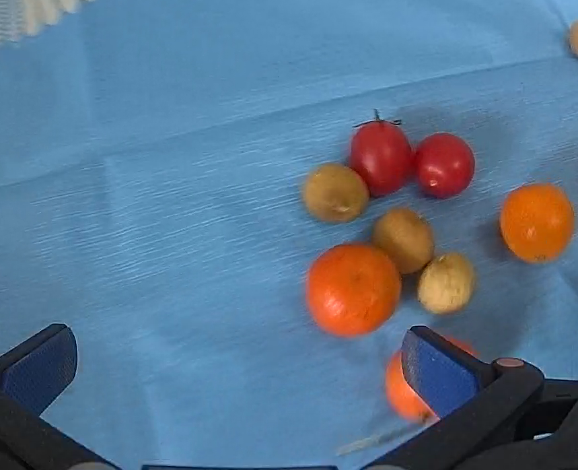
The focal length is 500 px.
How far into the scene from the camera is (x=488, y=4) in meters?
0.293

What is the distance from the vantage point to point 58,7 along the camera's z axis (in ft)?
0.907

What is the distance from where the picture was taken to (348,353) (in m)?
0.210

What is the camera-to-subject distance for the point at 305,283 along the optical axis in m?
0.221

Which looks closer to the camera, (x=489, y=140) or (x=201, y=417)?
(x=201, y=417)

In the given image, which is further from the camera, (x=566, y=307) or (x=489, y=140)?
(x=489, y=140)

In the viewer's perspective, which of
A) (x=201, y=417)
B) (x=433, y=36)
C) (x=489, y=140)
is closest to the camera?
(x=201, y=417)

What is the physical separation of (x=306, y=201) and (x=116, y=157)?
99 millimetres

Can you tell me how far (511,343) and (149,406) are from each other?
162 millimetres

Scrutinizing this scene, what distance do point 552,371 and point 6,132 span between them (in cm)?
30.6

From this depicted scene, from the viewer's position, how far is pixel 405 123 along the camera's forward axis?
0.836 feet

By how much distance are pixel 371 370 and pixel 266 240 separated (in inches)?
2.95

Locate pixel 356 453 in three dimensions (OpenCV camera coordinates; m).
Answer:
(0.029, 0.090, 0.193)

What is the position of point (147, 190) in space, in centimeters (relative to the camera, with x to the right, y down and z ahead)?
(-6.8, -2.1, 23.5)

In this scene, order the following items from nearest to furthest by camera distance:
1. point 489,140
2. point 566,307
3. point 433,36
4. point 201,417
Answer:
point 201,417 → point 566,307 → point 489,140 → point 433,36

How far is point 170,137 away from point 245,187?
48 millimetres

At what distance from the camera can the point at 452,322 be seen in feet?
0.709

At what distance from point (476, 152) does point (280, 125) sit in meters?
0.105

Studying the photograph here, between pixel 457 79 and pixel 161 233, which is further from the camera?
pixel 457 79

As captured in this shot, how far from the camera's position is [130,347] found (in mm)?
207

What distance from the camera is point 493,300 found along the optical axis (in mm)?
220

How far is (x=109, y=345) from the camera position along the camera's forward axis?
0.676 feet

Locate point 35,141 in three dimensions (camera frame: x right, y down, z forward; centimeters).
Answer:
(-13.5, -4.9, 24.1)
